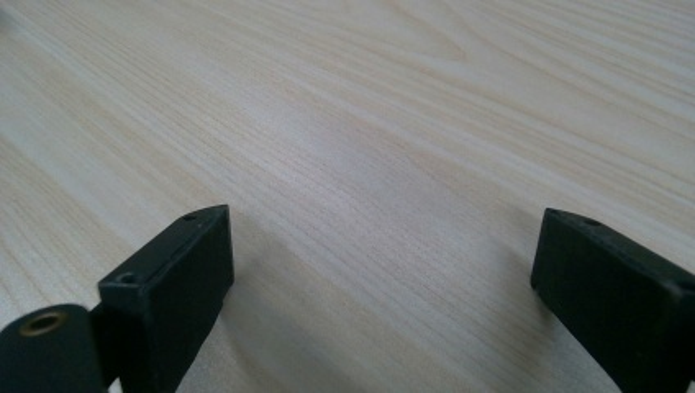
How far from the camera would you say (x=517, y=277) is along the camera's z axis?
10.2cm

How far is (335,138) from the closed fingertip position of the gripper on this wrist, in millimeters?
34

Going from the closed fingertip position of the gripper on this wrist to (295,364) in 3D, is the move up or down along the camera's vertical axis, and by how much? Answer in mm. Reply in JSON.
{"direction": "down", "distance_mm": 35}

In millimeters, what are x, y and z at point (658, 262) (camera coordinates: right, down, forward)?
(55, 11, 62)

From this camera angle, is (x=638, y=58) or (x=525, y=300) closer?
(x=525, y=300)

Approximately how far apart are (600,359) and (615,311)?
1.1cm

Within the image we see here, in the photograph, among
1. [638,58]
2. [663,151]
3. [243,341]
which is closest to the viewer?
[243,341]

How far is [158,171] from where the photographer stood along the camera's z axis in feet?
0.390

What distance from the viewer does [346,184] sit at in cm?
11.6

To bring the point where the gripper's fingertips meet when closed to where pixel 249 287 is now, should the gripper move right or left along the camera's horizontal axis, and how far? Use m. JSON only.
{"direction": "left", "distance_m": 0.036}

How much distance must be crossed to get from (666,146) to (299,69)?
0.135 m

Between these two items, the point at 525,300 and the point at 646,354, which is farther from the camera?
the point at 525,300

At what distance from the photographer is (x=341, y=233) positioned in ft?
0.355

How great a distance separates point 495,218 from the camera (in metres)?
0.110

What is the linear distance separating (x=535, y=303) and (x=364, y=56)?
108 mm

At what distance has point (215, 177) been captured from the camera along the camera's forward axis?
0.386 feet

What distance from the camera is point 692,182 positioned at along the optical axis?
0.381 feet

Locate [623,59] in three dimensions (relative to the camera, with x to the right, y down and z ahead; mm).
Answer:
(113, -56, 143)

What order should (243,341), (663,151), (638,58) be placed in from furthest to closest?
(638,58) → (663,151) → (243,341)

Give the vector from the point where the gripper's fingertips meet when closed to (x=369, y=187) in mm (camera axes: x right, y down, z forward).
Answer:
(-1, -12, 3)

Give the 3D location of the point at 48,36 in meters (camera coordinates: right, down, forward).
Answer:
(-0.127, -0.069, 0.151)

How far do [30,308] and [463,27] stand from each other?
0.182 meters

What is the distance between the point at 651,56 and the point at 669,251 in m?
0.088

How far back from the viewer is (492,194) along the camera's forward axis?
4.49 inches

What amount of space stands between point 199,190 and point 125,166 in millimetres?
29

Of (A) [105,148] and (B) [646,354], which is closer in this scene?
(B) [646,354]

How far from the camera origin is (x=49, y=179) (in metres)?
0.118
